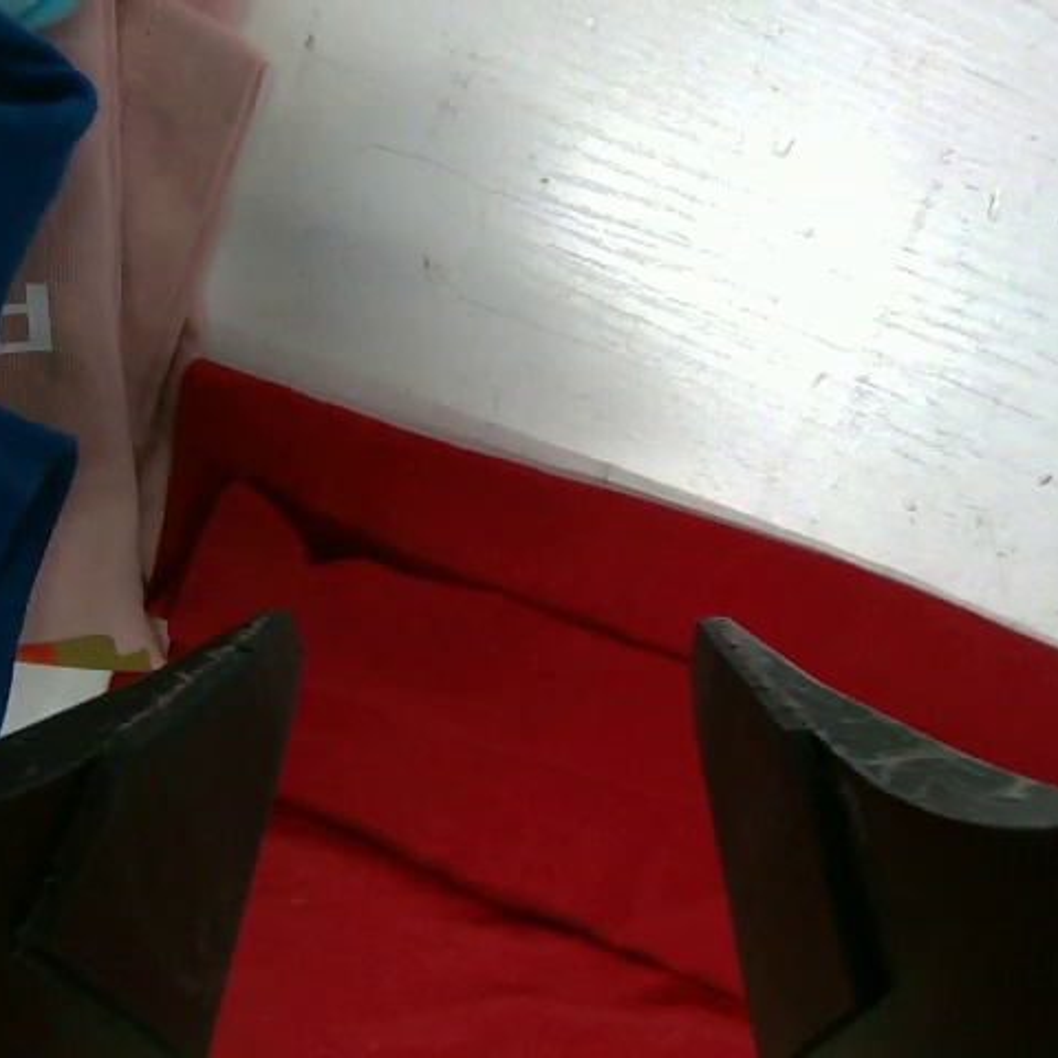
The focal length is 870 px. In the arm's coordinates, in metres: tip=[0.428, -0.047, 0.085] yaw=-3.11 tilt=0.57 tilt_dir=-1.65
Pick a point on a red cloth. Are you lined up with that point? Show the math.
Red cloth: pixel (490, 869)
Spot straight below the gripper: (482, 521)
Error right in the image ≈ 0.001 m
Error up in the image ≈ -0.106 m
Image right, in the arm's axes = (cos(yaw), sin(yaw)) = (cos(-3.11), sin(-3.11)) = (-1.000, -0.032)
Image up, in the arm's axes = (-sin(yaw), cos(yaw)) = (0.032, -1.000)
Move = error right × image right + error up × image up = 0.001 × (-1.000, -0.032) + (-0.106) × (0.032, -1.000) = (-0.004, 0.106) m
Target = tip + move = (0.428, -0.047) + (-0.004, 0.106) = (0.424, 0.059) m
Length of the move = √((-0.004)² + 0.106²) = 0.106 m
Lined up (within 0.02 m)? 0.106 ≥ 0.02, so no
